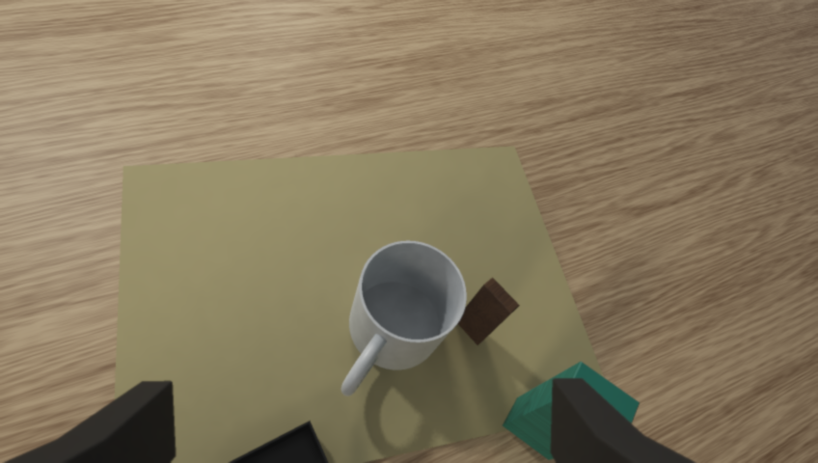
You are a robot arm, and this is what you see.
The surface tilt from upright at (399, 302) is 90°.
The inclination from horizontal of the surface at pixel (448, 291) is 90°.
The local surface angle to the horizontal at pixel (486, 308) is 90°.
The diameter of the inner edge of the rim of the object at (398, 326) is 0.08 metres.
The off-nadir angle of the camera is 32°.
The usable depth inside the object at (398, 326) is 0.07 metres.
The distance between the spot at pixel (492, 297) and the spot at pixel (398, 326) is 0.09 metres.
